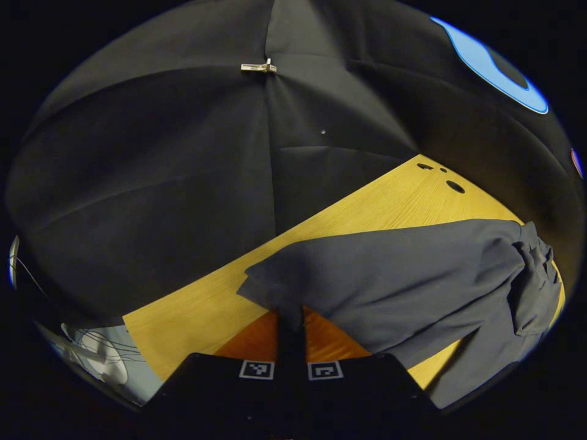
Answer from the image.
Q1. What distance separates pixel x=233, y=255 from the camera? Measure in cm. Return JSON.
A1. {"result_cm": 58.9}

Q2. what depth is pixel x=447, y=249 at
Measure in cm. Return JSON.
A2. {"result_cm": 19.9}

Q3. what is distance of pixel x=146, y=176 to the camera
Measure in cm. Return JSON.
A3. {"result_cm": 35.5}

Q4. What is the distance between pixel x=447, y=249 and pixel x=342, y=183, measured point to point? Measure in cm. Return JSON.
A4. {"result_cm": 48.9}

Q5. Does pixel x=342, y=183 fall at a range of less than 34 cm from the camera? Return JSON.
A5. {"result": false}

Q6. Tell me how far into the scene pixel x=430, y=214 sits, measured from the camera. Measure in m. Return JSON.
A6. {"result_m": 0.271}

